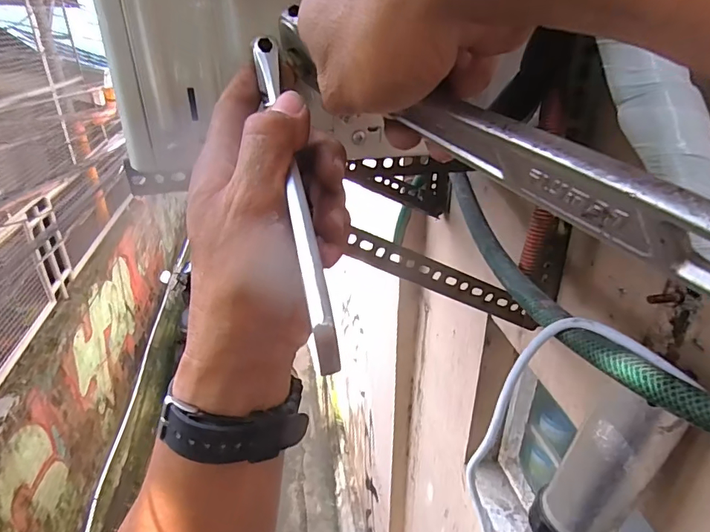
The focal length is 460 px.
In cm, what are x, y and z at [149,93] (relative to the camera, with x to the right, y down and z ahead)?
(-13.2, -11.0, 28.4)

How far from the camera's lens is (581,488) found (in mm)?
426

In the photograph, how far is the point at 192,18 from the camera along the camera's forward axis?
0.27m

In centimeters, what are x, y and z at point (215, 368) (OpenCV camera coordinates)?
(-6.3, 4.6, 20.0)

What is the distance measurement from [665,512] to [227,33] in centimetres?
53.8

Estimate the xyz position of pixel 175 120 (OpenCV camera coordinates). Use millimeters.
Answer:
(-119, -96, 294)

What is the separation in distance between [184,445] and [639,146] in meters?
0.33

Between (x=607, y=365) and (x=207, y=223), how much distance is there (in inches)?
11.97

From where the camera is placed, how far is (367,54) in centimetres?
15.0

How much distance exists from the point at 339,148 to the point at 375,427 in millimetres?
1633

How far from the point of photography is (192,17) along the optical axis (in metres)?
0.27

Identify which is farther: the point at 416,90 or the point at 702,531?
the point at 702,531

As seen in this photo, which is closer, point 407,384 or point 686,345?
point 686,345

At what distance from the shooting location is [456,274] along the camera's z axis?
1.780ft

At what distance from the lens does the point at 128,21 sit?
0.27 metres

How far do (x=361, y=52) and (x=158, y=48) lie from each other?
185mm

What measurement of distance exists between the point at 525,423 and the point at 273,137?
32.84 inches

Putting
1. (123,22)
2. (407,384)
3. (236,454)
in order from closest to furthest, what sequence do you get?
(236,454)
(123,22)
(407,384)

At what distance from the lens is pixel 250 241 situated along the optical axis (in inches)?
7.28

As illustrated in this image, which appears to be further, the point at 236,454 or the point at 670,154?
the point at 670,154

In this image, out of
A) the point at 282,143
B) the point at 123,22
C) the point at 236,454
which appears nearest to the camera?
the point at 282,143

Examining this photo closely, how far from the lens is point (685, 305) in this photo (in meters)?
0.40

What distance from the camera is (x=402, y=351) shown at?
1.24 meters
